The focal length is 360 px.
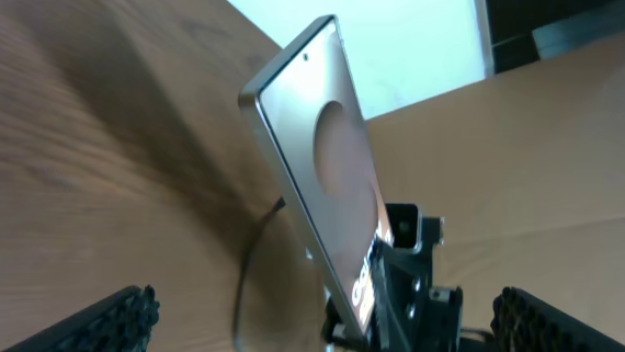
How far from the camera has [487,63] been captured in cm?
88.4

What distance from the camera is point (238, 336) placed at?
429mm

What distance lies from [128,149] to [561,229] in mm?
886

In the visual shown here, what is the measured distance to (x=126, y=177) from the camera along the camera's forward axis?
350 mm

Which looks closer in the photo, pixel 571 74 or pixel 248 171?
pixel 248 171

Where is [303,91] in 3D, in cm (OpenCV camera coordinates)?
(-0.4, -3.4, 14.4)

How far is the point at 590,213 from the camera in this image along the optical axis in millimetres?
770

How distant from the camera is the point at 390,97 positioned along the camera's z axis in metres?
0.994

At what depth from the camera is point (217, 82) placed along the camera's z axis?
0.514 meters

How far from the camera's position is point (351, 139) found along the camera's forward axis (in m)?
0.185

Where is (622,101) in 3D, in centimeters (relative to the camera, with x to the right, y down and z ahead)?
(69.7, -16.8, 76.8)

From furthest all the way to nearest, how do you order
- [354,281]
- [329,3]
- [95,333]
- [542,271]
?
[542,271] → [329,3] → [354,281] → [95,333]

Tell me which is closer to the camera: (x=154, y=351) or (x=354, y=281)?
(x=354, y=281)

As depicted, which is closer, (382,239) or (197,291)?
(382,239)

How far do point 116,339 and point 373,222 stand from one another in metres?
0.158

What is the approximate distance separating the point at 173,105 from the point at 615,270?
35.93 inches

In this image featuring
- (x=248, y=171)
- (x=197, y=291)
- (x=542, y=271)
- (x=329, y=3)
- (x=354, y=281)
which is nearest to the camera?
(x=354, y=281)

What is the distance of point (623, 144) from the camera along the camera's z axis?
756 mm

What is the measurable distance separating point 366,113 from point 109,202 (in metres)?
0.849

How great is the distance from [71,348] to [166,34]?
1.478 ft

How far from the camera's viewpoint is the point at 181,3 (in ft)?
1.593

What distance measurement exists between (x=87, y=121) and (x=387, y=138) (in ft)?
2.784

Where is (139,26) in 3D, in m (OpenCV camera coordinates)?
(-0.195, -0.169, 0.411)
